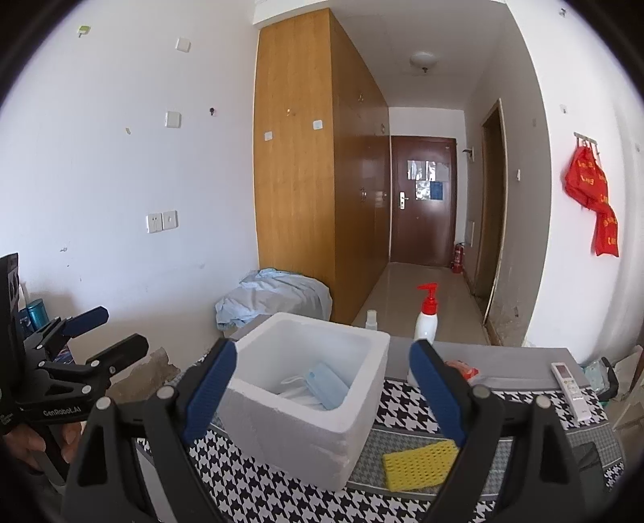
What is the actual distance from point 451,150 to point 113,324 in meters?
4.168

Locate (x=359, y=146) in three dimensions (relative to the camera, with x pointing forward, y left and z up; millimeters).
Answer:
(1781, -295, 1023)

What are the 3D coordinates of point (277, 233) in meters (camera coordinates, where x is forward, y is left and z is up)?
(1.625, 0.302, 0.271)

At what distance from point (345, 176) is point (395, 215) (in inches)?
91.43

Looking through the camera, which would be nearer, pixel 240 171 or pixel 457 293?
pixel 240 171

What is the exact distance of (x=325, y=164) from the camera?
136.0 cm

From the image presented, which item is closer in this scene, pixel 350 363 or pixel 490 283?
pixel 350 363

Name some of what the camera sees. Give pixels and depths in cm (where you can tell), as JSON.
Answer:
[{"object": "white remote", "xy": [570, 386]}, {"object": "houndstooth table cloth", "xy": [257, 491]}, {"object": "yellow sponge", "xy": [421, 465], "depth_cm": 23.8}, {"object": "red packet", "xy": [463, 368]}, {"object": "small clear bottle", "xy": [370, 320]}, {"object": "white foam box", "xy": [305, 398], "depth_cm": 33.9}]

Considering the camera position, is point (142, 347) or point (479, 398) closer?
point (479, 398)

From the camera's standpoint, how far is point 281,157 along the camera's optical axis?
1.447 meters

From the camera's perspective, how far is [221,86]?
42.88 inches

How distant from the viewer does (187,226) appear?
1.135m

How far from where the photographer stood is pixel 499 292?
1.638m

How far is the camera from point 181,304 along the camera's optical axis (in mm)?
1147

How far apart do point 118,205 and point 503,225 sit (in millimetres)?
2503

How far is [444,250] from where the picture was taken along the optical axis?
137.54 inches

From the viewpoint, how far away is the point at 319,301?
147.8 centimetres

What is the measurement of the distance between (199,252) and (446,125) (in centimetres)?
371.6
